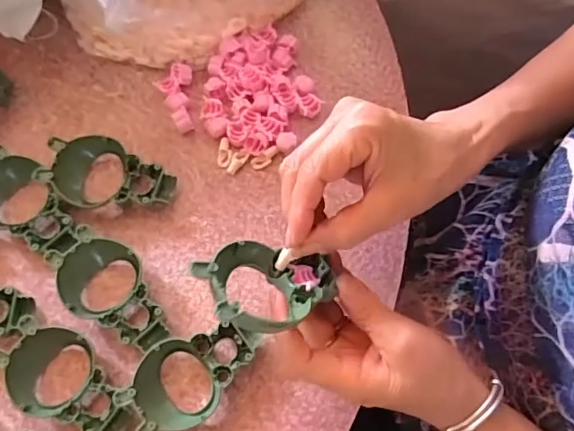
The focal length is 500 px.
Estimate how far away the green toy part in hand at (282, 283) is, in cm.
29.3
